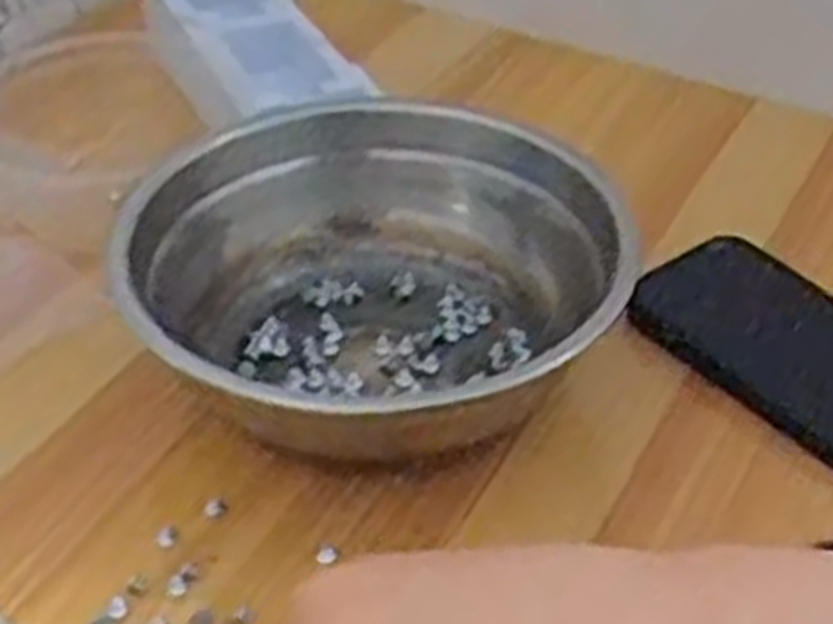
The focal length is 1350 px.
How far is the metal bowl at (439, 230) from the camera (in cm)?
51.4
